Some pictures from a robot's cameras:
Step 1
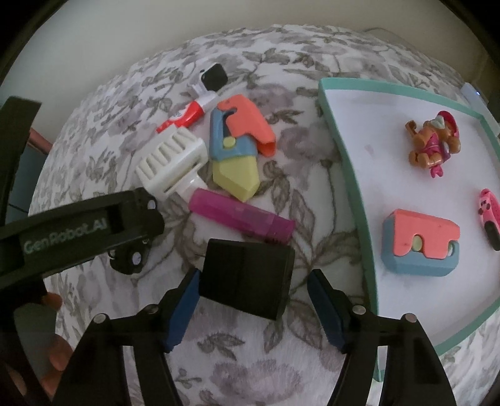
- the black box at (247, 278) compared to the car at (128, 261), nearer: black box
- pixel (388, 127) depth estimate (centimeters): 13
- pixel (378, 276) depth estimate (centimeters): 11
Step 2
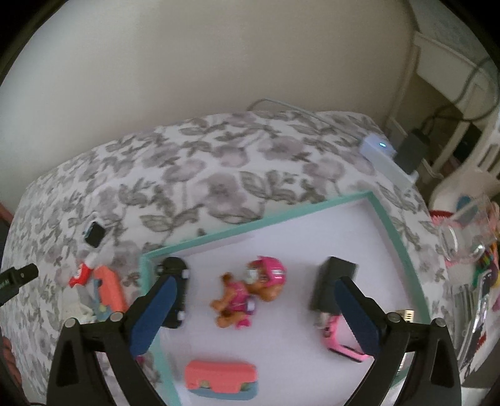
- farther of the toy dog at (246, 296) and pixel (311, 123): pixel (311, 123)
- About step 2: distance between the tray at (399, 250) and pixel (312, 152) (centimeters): 20
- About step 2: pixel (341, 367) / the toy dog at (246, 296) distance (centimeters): 13
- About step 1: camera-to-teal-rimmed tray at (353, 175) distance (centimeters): 10
